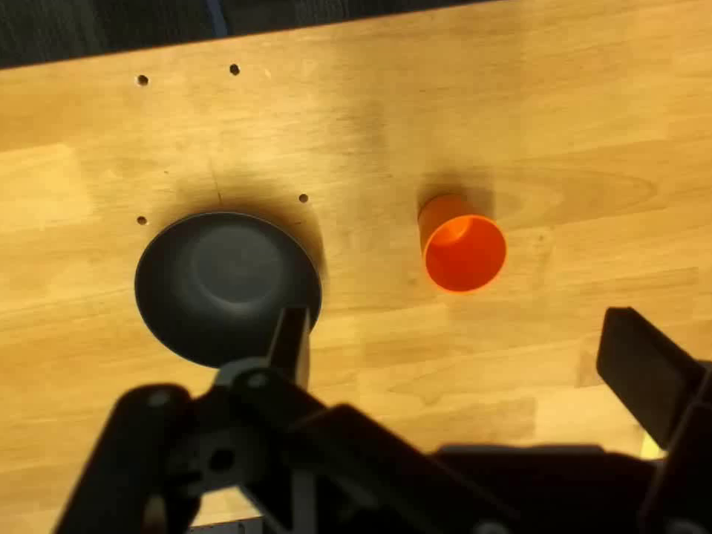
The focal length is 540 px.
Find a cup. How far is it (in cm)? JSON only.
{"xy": [461, 235], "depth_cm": 56.4}
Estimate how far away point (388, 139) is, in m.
0.515
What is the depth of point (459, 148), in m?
0.523
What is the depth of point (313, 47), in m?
0.472
